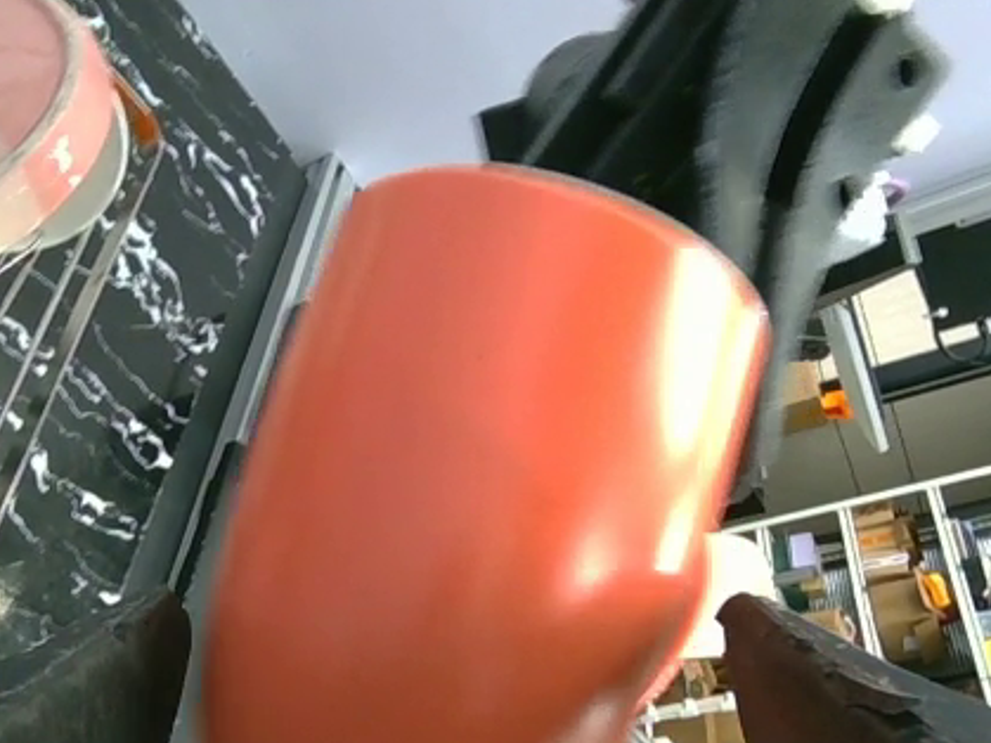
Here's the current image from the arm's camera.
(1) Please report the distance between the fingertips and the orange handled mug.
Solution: 0.029 m.
